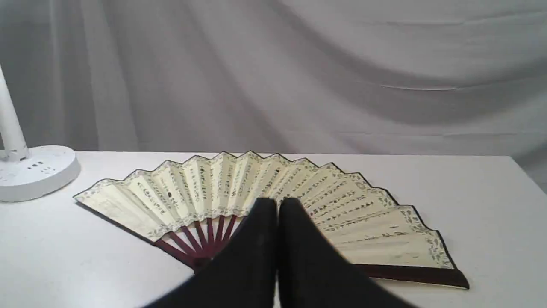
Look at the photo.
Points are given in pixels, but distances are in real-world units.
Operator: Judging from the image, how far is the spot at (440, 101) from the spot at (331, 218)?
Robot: About 1.07 metres.
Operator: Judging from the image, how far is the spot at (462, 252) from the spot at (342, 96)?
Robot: About 1.01 metres.
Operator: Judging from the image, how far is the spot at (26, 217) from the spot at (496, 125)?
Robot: About 1.52 metres.
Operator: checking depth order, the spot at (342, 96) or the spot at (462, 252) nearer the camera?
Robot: I'd say the spot at (462, 252).
